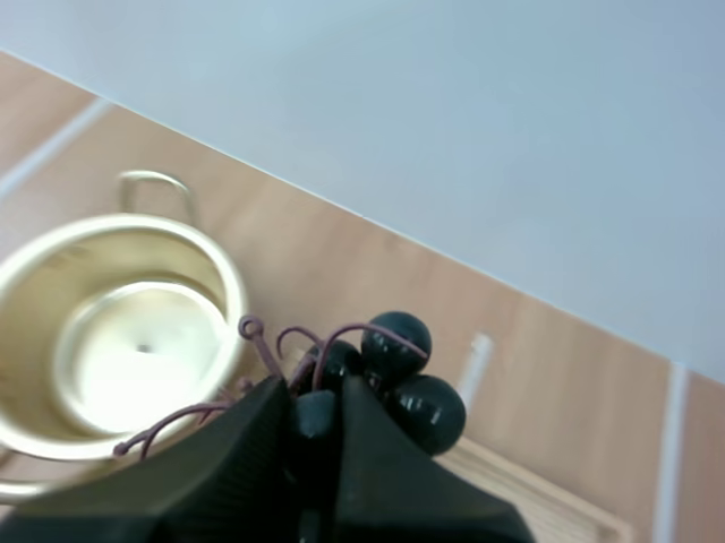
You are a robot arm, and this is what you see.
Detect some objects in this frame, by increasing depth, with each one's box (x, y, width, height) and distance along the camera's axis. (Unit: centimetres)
- gold metal pot: [0, 171, 247, 289], 29.9 cm
- wooden tray: [437, 438, 197, 105], 31.8 cm

